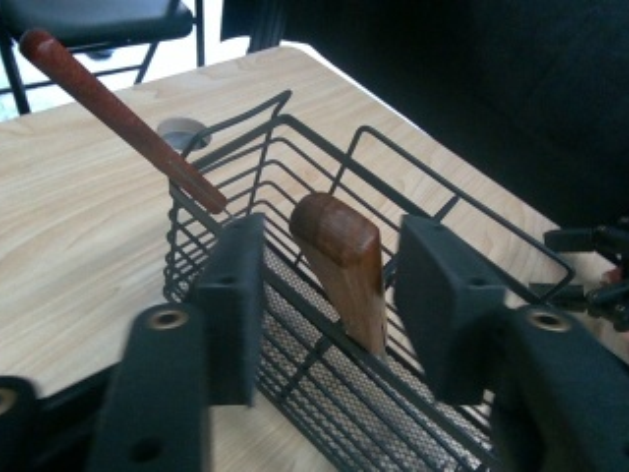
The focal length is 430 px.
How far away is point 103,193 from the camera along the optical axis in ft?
1.044

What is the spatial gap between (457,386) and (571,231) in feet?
1.322

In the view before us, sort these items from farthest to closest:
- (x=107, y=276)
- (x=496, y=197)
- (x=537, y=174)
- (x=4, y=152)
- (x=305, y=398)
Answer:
(x=537, y=174)
(x=496, y=197)
(x=4, y=152)
(x=107, y=276)
(x=305, y=398)

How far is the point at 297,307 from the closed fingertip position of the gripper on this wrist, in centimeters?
4.9

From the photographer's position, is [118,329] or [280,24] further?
[280,24]

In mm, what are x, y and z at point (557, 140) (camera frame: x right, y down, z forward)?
(629, -248, 1136)

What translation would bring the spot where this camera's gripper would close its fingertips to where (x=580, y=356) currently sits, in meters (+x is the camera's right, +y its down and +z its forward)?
(0.035, 0.010, -0.050)

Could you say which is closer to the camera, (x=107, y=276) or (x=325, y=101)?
(x=107, y=276)

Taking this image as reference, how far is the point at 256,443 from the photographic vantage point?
0.784ft

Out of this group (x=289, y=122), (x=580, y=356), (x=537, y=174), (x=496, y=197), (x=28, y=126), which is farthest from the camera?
(x=537, y=174)

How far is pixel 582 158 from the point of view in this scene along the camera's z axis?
1.114m

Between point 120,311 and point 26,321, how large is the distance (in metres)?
0.052

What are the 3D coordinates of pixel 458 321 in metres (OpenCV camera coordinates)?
(0.026, 0.015, 0.078)

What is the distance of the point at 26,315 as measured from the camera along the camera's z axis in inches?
9.61

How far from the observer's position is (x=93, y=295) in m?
0.265

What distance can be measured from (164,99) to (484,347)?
1.343 feet

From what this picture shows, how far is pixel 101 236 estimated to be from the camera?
0.964ft

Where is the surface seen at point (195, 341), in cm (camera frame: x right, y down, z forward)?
(-1.8, 1.6, 6.4)

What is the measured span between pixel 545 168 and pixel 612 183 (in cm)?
15.6

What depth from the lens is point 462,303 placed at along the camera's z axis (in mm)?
77

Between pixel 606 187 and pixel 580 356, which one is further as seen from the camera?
pixel 606 187

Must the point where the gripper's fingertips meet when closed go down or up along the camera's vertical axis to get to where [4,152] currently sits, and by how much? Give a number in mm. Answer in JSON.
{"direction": "up", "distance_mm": 72}

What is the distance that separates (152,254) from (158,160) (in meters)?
0.154

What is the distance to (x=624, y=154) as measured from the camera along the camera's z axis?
1055mm

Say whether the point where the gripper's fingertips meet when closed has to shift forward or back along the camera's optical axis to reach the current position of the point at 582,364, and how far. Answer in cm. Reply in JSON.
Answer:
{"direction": "back", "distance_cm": 5.2}

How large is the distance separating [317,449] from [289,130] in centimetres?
30.1

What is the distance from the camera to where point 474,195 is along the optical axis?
0.464 meters
